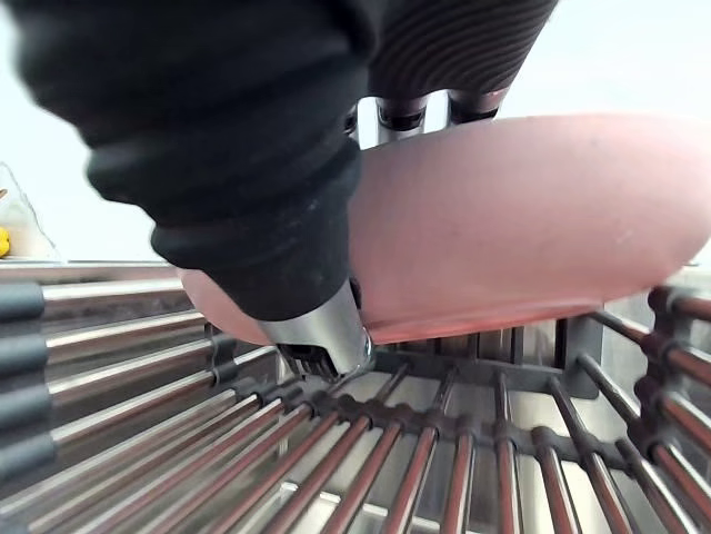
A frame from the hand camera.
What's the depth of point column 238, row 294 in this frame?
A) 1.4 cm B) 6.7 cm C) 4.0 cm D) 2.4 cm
B
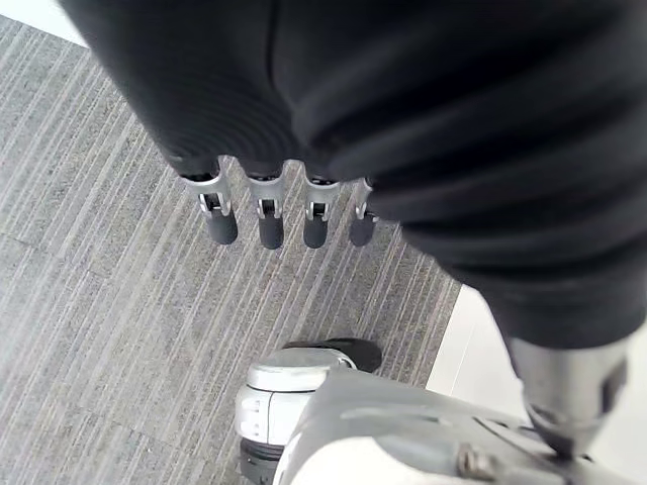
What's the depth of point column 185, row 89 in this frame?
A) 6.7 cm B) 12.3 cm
A
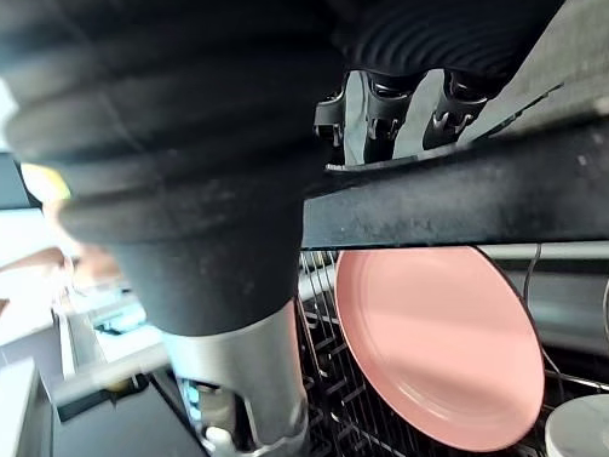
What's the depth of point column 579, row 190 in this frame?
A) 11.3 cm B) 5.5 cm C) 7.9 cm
C
